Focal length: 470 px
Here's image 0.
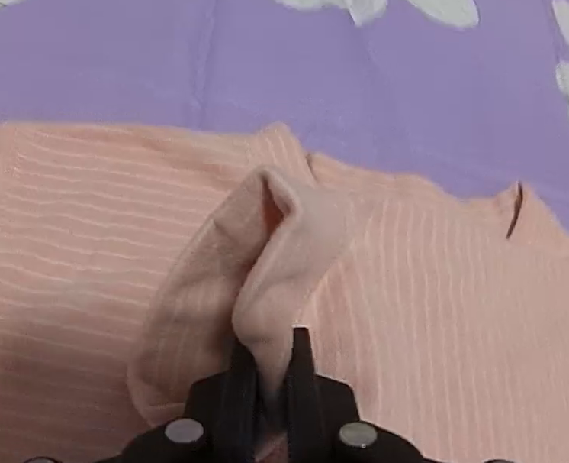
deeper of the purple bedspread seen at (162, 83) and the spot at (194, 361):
purple bedspread seen at (162, 83)
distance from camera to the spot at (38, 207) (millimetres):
135
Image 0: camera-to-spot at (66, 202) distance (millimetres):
140
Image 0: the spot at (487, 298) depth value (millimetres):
168
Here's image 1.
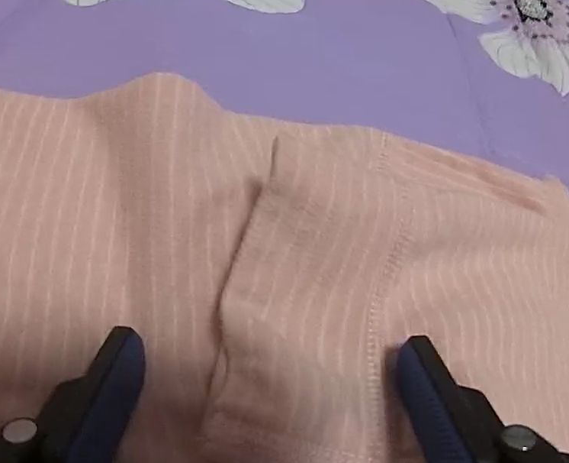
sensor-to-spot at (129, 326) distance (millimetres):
103
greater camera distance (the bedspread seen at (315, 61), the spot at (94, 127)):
bedspread seen at (315, 61)
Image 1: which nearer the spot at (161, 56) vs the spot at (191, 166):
spot at (191, 166)
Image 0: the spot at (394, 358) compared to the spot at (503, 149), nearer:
spot at (394, 358)
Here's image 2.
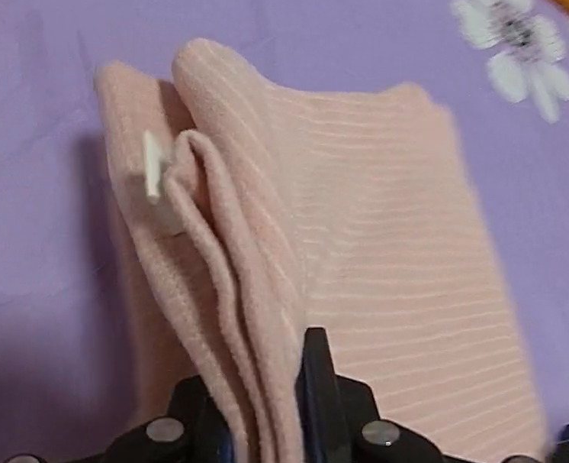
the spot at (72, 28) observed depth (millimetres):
216
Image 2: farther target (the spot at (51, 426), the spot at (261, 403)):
spot at (51, 426)
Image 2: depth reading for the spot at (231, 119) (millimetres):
126
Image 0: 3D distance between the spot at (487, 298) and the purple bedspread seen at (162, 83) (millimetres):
162
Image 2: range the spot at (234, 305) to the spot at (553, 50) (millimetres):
643
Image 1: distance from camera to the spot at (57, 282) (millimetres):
104
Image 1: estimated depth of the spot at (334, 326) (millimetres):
119
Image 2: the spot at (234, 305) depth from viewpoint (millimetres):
99
